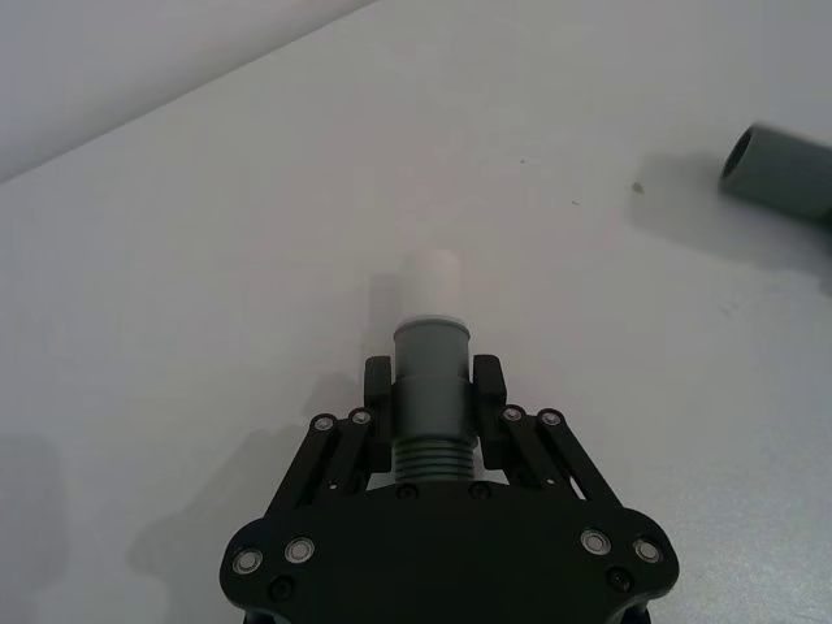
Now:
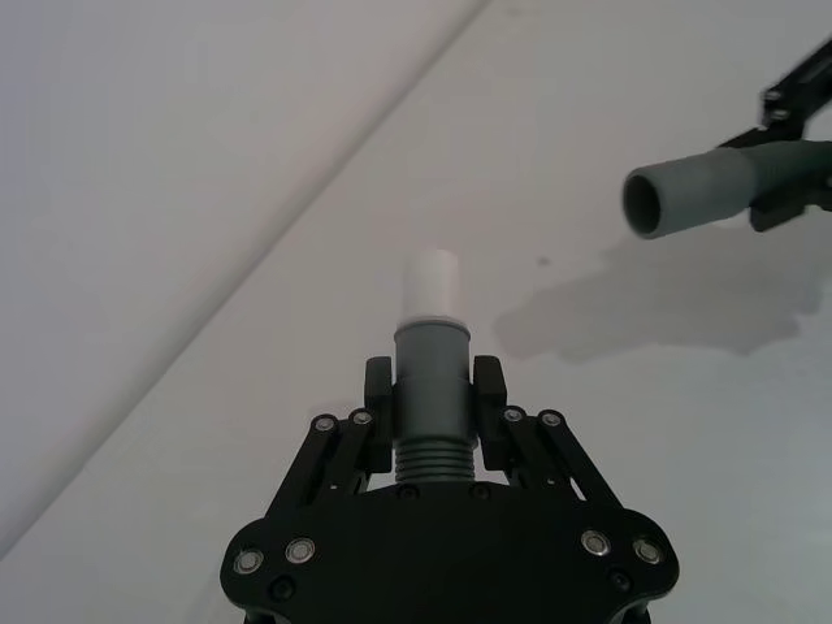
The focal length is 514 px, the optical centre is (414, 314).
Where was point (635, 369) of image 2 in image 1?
[688, 332]
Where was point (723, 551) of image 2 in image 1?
[741, 580]
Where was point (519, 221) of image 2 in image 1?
[593, 115]
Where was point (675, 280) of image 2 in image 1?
[757, 246]
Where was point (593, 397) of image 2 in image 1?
[632, 348]
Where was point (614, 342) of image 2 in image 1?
[670, 293]
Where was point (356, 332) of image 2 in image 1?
[354, 178]
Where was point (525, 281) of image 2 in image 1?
[583, 186]
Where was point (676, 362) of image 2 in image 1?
[737, 339]
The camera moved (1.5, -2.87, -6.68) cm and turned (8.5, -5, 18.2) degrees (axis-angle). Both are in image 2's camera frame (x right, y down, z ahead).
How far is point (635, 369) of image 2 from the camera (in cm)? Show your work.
Same point in image 1: (688, 332)
Lens distortion: small
Without the rotation = (688, 332) rotated by (-8.5, 5, -18.2) degrees = (753, 311)
Disparity in x = 753 - 635 = 118 px
Pixels from centre = 753 - 414 = 339 px
Depth = (focal length × move right - pixels from centre × move ahead) / disparity = (514 × 1.5 - 339 × (-6.68)) / 118 = (771 - (-2264.52)) / 118 = 3035.52 / 118 = 25.7 cm
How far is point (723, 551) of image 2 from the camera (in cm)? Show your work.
Same point in image 1: (741, 580)
Lens distortion: small
Without the rotation = (741, 580) rotated by (-8.5, 5, -18.2) degrees = (931, 561)
Disparity in x = 931 - 723 = 208 px
Pixels from centre = 931 - 414 = 517 px
Depth = (focal length × move right - pixels from centre × move ahead) / disparity = (514 × 1.5 - 517 × (-6.68)) / 208 = (771 - (-3453.56)) / 208 = 4224.56 / 208 = 20.3 cm
